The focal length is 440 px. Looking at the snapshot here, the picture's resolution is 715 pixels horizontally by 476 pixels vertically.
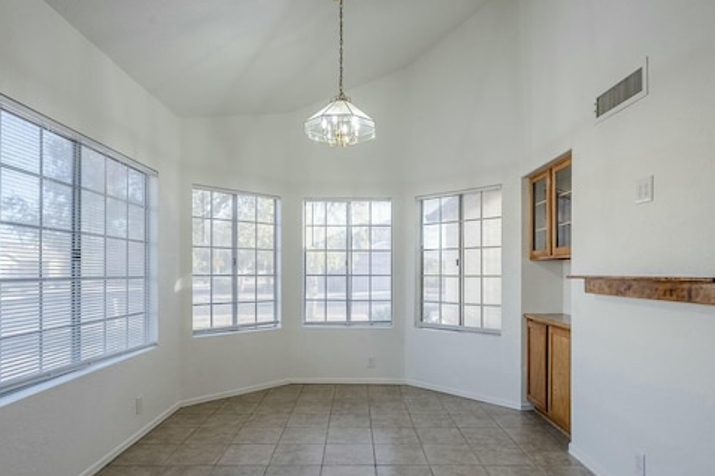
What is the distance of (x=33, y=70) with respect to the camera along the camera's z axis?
2499mm

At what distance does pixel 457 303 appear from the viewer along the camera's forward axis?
4730mm

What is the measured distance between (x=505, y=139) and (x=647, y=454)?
9.49ft

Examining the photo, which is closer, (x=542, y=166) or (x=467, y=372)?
(x=542, y=166)

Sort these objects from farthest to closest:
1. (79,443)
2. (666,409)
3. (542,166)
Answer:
(542,166)
(79,443)
(666,409)

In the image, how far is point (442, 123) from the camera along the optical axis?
4860 mm

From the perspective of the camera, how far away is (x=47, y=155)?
267 centimetres

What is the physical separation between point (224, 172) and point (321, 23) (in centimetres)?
181

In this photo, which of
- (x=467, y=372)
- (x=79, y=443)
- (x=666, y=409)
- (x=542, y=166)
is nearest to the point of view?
(x=666, y=409)

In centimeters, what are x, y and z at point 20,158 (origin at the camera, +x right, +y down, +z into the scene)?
(-188, -44, 246)

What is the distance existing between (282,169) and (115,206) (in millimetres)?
2041

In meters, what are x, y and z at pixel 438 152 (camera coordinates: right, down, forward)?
(0.89, -0.93, 4.90)

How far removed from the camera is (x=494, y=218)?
176 inches

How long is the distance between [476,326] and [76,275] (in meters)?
3.60

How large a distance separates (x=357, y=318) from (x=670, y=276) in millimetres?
3436

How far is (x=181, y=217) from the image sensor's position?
14.3 ft

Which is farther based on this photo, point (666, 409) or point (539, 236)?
point (539, 236)

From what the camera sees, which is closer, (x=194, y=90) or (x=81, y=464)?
(x=81, y=464)

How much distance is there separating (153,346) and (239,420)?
1011 mm

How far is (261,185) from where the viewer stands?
493 centimetres

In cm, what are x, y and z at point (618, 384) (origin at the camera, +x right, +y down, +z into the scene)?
(158, 89, 261)

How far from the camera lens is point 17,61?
2383 mm

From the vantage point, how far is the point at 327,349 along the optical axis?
16.7 feet
